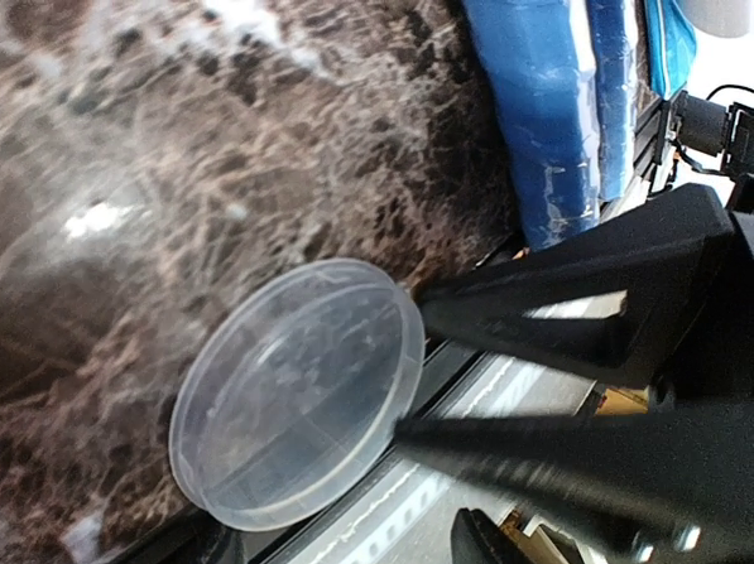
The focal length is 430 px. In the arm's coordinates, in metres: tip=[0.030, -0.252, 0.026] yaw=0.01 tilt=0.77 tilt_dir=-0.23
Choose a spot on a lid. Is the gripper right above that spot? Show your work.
Lid: at (294, 394)
Going straight down, the gripper lands at: (308, 496)
Error right in the picture ≈ 0.004 m
Error up in the picture ≈ 0.032 m
Picture right, in the arm's axes = (cos(yaw), sin(yaw)) = (cos(0.01), sin(0.01)) = (1.000, 0.010)
Picture up, in the arm's axes = (-sin(yaw), cos(yaw)) = (-0.010, 1.000)
Move = error right × picture right + error up × picture up = 0.004 × (1.000, 0.010) + 0.032 × (-0.010, 1.000) = (0.004, 0.032) m
New position = tip + move = (0.030, -0.252) + (0.004, 0.032) = (0.034, -0.220) m
Length of the move = √(0.004² + 0.032²) = 0.032 m
Lined up (within 0.02 m)? 0.032 ≥ 0.02, so no
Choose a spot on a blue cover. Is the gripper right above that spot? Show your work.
Blue cover: at (671, 34)
Going straight down, the gripper lands at: (308, 496)
Error right in the picture ≈ 0.298 m
Error up in the picture ≈ 0.135 m
Picture right, in the arm's axes = (cos(yaw), sin(yaw)) = (cos(0.01), sin(0.01)) = (1.000, 0.010)
Picture up, in the arm's axes = (-sin(yaw), cos(yaw)) = (-0.010, 1.000)
Move = error right × picture right + error up × picture up = 0.298 × (1.000, 0.010) + 0.135 × (-0.010, 1.000) = (0.297, 0.138) m
New position = tip + move = (0.030, -0.252) + (0.297, 0.138) = (0.327, -0.114) m
Length of the move = √(0.297² + 0.138²) = 0.327 m
Lined up (within 0.02 m)? 0.327 ≥ 0.02, so no
